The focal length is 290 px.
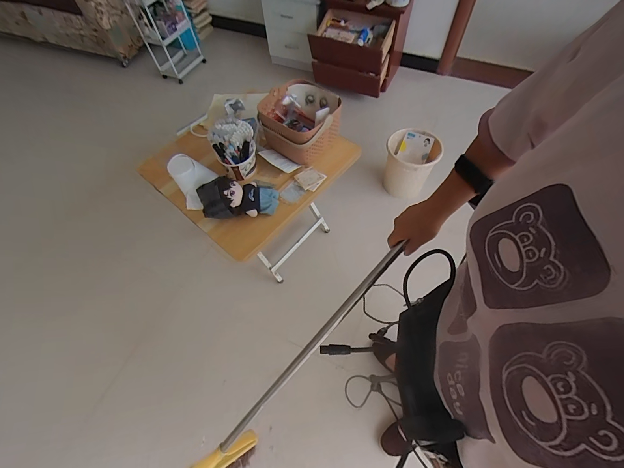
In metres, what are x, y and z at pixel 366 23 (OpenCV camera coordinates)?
(0.284, -1.096, 1.533)

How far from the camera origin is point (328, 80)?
5.585 feet

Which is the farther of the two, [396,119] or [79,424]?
[396,119]

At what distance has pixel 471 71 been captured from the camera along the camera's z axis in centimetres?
182.2

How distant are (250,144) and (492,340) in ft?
2.738

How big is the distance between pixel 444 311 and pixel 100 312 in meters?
1.634

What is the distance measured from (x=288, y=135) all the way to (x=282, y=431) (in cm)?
98.8

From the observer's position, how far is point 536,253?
199 mm

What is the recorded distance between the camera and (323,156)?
3.299ft

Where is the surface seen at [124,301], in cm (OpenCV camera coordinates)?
(-91.4, 32.8, 143.8)

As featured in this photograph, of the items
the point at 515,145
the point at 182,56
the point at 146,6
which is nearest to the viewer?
the point at 515,145

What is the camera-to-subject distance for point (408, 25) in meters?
1.770

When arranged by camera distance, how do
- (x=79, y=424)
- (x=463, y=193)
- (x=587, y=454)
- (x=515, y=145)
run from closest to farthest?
(x=587, y=454) < (x=515, y=145) < (x=463, y=193) < (x=79, y=424)

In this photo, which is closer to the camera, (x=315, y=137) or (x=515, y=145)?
(x=515, y=145)

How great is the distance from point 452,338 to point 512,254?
0.345 feet

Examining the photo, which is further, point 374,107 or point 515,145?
point 374,107

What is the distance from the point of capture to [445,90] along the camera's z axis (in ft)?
6.098

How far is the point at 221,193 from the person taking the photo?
0.828 meters

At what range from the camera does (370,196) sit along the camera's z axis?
1.476m

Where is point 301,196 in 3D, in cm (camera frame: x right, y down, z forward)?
(-3.3, -11.7, 92.1)

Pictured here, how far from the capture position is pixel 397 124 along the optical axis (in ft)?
6.291

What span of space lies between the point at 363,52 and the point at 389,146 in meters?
0.606

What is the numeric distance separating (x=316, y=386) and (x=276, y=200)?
72.2 cm
